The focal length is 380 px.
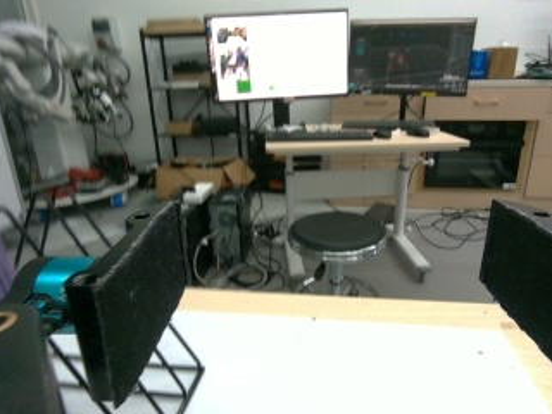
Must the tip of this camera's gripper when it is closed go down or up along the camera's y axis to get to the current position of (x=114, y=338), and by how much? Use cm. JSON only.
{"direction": "down", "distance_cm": 1.8}

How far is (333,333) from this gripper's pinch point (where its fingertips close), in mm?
307

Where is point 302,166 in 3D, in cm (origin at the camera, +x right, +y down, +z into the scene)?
(19.6, -29.4, 272.1)

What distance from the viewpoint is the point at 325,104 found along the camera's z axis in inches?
115.58

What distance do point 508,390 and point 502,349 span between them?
0.05m

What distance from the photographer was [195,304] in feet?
1.55

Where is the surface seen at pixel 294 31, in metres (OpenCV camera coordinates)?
(0.079, -0.754, 1.604)

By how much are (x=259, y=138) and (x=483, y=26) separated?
1.83 metres

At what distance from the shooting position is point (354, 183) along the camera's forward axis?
190.8cm

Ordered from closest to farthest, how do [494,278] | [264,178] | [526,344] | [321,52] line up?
[494,278] < [526,344] < [321,52] < [264,178]

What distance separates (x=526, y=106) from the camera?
7.183 ft

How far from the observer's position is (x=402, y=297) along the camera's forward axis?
5.159 feet

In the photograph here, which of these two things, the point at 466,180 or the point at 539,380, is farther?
the point at 466,180

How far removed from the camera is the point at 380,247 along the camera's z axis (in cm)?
113.9

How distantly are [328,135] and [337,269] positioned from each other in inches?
22.50

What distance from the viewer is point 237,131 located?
298.5 cm

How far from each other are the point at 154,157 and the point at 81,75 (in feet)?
2.79

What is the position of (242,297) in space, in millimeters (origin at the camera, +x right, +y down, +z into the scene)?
(-43, 118, 492)

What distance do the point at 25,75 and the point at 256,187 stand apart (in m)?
1.73

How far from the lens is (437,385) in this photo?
12.47 inches

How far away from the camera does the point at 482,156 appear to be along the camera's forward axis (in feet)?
7.90

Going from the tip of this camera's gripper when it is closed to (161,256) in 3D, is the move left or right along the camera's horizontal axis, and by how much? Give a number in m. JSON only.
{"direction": "left", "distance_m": 0.041}

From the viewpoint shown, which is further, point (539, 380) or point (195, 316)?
point (195, 316)

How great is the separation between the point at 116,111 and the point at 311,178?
181.5 cm

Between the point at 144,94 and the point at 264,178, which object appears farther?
the point at 144,94

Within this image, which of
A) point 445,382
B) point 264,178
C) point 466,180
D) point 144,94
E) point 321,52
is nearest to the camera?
point 445,382

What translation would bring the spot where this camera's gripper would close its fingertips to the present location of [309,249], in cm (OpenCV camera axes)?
(8.8, 12.1, 101.8)
